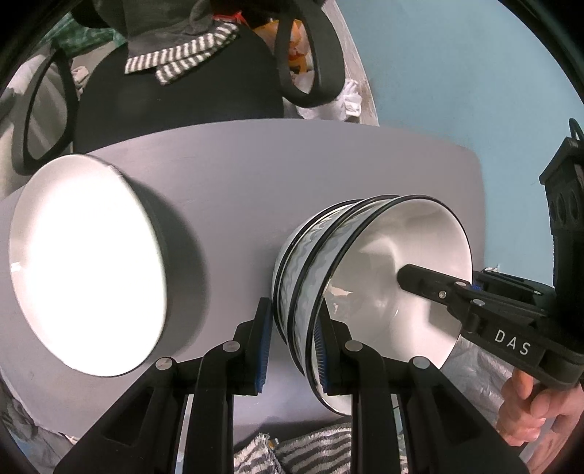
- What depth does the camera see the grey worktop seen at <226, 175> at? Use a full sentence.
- The camera is separated from the grey worktop seen at <226, 175> by 16.8 centimeters.
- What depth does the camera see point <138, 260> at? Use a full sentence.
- The camera is separated from point <138, 260> by 12.1 centimeters.
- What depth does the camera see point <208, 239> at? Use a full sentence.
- The camera is separated from point <208, 239> by 17.0 centimeters.
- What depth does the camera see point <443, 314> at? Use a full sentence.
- The camera is separated from point <443, 314> by 11.0 centimeters.
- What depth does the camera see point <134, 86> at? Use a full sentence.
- The camera is separated from point <134, 86> by 27.9 centimeters.
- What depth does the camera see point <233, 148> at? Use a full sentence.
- The camera is separated from point <233, 148> by 16.6 centimeters.
